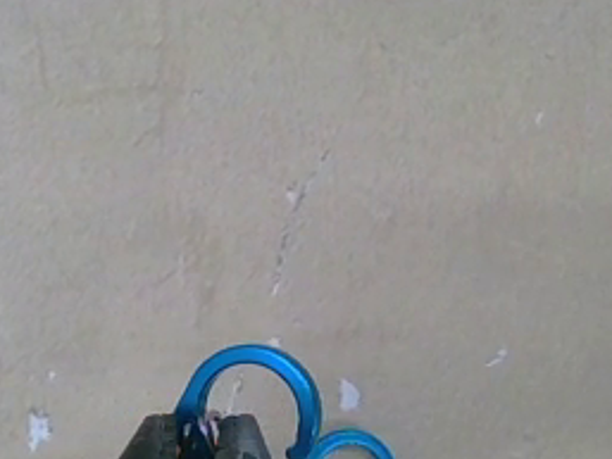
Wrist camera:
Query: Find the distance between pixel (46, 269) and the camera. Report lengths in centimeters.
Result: 20.6 centimeters.
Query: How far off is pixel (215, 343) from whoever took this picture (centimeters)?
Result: That's 21.1 centimeters.
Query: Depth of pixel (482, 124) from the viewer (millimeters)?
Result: That's 227 millimeters.
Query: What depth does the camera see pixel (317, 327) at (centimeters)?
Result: 21.6 centimeters from the camera.
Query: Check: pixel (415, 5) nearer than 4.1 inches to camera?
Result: no
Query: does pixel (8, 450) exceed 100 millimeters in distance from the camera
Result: yes
